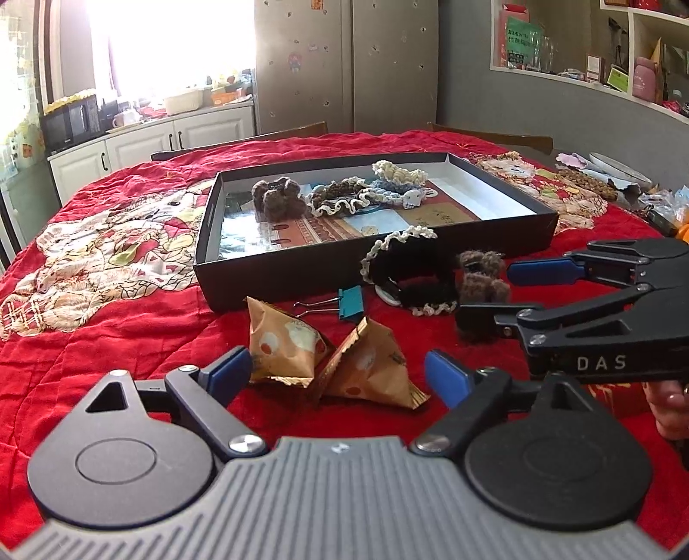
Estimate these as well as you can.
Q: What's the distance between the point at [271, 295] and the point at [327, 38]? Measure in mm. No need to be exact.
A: 1411
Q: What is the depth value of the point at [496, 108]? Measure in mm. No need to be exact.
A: 1156
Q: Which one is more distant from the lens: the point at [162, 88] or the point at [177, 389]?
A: point at [162, 88]
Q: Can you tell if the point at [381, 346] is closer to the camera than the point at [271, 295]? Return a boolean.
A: True
